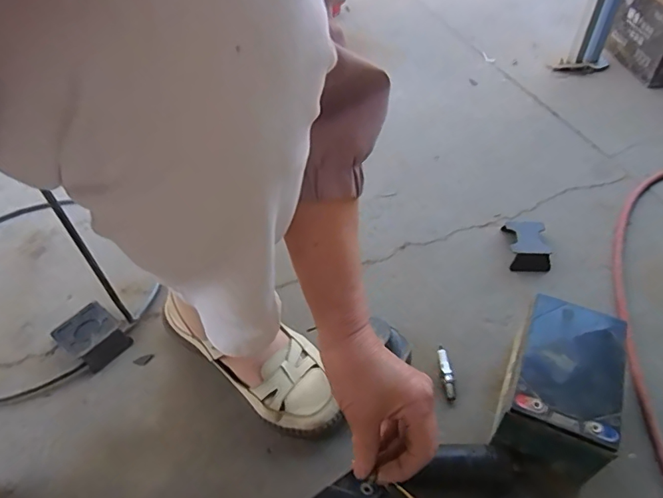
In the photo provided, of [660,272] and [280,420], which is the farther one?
[660,272]

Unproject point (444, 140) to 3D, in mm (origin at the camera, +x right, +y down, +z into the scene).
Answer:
(224, -215, 909)

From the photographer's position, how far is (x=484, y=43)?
1157 millimetres

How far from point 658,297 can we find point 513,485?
0.352 m

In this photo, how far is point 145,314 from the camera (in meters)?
0.618

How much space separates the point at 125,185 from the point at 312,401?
1.172ft

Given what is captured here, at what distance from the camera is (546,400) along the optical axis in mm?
427

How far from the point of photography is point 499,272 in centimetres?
65.7

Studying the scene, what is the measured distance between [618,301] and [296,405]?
0.450 metres

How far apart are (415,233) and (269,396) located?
0.350 metres

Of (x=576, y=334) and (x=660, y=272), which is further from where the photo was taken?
(x=660, y=272)

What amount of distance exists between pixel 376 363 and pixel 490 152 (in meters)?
0.638

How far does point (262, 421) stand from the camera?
0.521 metres

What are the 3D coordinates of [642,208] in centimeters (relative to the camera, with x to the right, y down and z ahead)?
(50.4, -6.5, 72.5)

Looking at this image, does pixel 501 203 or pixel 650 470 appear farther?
pixel 501 203

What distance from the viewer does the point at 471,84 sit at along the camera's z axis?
1.013m

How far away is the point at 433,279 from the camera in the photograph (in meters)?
0.657

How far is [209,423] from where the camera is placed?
1.734 feet

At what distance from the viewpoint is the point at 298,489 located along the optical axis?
479mm

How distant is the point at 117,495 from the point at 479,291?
19.19 inches

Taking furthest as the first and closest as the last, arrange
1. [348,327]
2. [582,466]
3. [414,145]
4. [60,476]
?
[414,145] > [60,476] > [582,466] > [348,327]

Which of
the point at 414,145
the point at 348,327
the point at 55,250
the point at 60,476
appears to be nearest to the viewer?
the point at 348,327

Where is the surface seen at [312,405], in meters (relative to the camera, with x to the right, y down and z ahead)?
(-0.020, 0.166, 0.497)
